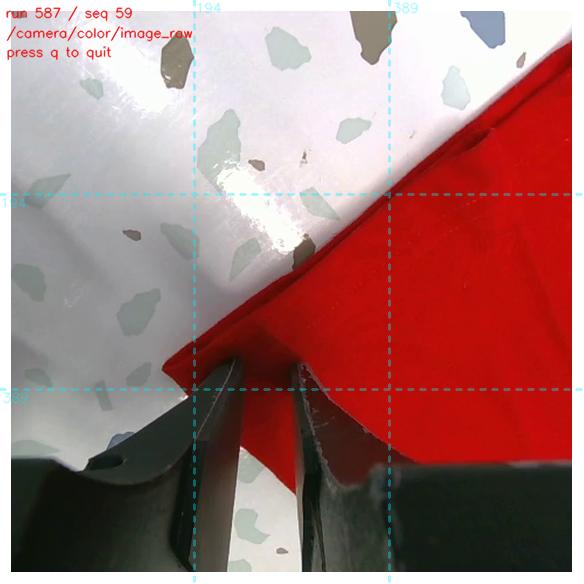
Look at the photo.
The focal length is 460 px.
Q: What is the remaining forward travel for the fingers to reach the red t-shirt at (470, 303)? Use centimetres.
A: 2.9 cm.
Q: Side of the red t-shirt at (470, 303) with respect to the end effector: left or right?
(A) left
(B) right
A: B
